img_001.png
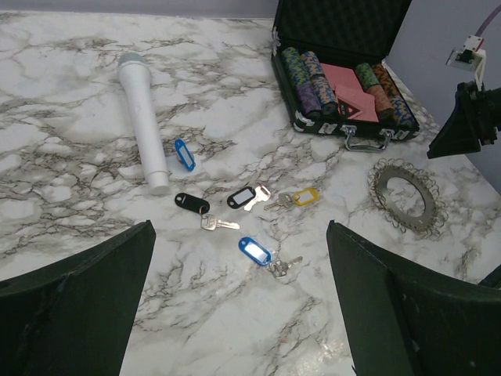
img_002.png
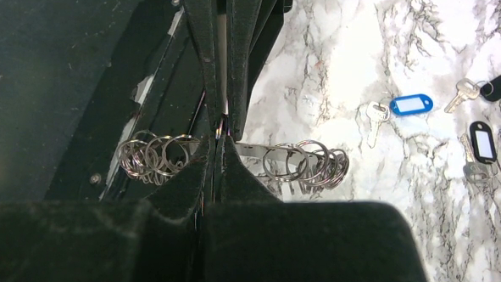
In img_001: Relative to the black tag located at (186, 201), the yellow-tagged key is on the right in the image.
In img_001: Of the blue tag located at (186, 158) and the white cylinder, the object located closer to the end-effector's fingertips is the blue tag.
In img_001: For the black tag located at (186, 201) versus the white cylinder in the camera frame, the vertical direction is down.
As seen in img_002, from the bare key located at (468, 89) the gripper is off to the left.
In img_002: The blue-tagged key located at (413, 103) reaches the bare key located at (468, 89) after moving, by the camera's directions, 2.7 inches to the right, 0.7 inches up and 0.3 inches forward.
